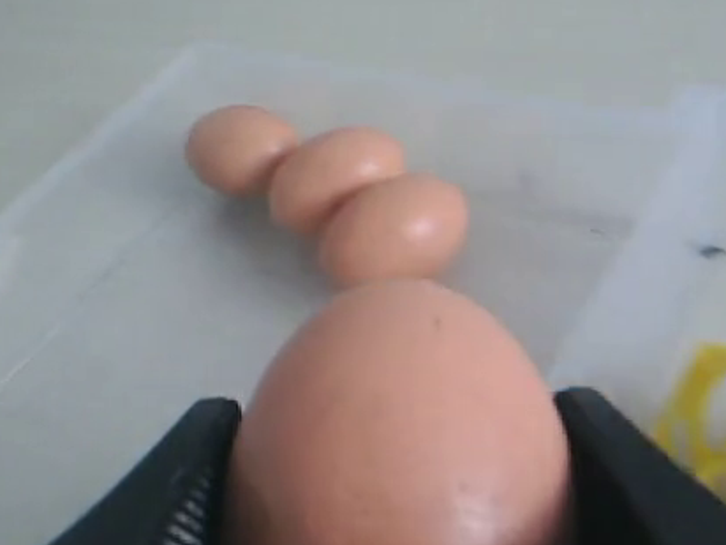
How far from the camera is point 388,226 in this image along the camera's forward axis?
1.009 feet

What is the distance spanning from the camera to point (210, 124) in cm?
37.1

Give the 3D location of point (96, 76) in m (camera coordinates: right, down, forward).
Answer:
(-0.154, -0.113, 0.502)

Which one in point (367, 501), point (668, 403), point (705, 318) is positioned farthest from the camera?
point (705, 318)

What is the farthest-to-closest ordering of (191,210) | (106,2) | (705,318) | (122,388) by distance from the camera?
(106,2), (191,210), (122,388), (705,318)

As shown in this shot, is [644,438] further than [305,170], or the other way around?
[305,170]

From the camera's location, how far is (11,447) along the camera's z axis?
34.0 centimetres

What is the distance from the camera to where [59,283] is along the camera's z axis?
1.258 ft

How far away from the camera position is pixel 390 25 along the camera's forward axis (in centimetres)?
46.4

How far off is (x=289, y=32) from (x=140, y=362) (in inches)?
8.66

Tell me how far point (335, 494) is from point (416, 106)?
0.270 metres

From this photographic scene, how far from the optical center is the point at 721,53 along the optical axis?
1.274 ft

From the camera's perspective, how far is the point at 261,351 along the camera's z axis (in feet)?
1.115

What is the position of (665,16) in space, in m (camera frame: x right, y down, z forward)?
(0.147, -0.124, 0.415)

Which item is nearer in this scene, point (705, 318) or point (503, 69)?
point (705, 318)

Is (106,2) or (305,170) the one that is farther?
(106,2)

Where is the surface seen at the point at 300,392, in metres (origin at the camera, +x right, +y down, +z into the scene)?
(-0.007, 0.013, 0.099)

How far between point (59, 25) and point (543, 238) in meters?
0.367

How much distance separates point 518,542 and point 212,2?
0.489 m

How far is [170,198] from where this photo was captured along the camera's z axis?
41.0 centimetres

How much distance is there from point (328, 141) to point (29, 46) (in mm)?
294

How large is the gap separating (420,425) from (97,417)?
273 millimetres

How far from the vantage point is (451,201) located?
1.054ft
